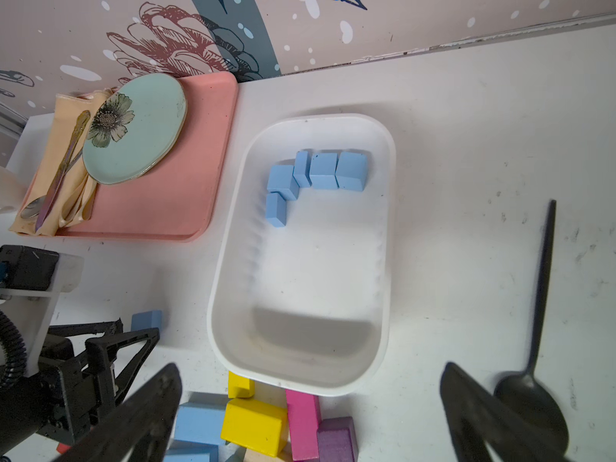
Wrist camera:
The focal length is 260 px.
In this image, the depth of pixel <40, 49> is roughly 0.435m.
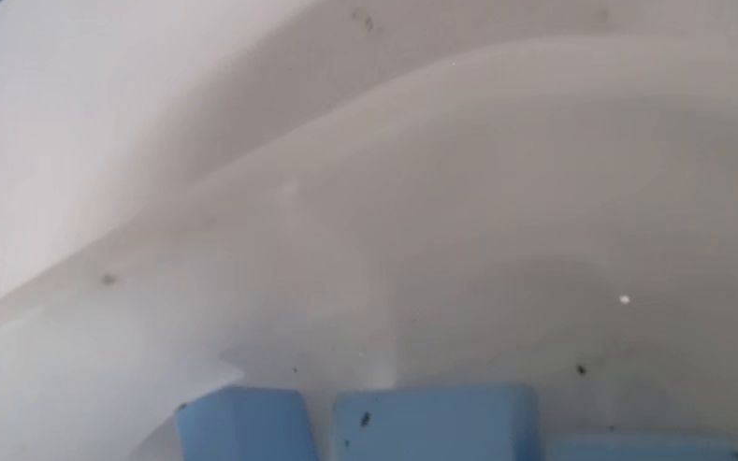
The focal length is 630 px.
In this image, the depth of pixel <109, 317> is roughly 0.100m.
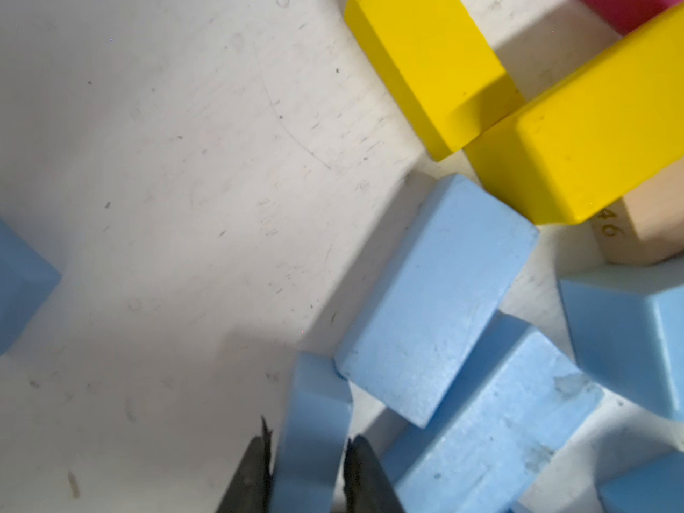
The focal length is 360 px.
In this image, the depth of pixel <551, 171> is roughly 0.089m.
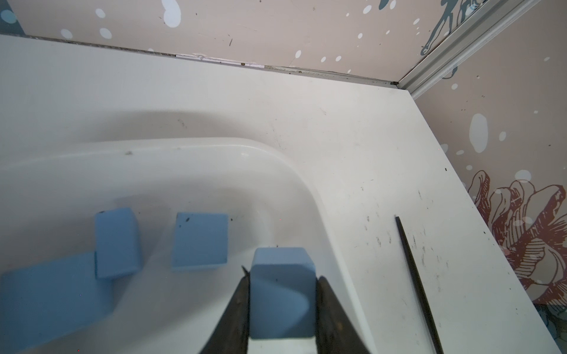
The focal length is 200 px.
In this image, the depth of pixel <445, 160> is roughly 0.354m.
